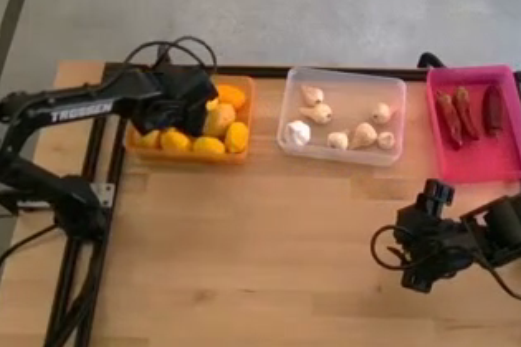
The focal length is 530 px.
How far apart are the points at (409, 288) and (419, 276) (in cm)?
2.4
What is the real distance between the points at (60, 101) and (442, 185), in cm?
58.6
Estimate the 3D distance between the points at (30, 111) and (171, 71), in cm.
30.4
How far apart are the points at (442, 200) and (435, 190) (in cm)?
2.1
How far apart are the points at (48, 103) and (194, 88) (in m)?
0.236
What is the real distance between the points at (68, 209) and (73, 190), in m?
0.032
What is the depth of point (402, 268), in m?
0.841
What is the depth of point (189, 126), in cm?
100.4
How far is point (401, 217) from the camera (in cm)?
81.2
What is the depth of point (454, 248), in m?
0.697
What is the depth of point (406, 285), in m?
0.824
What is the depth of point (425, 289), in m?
0.835
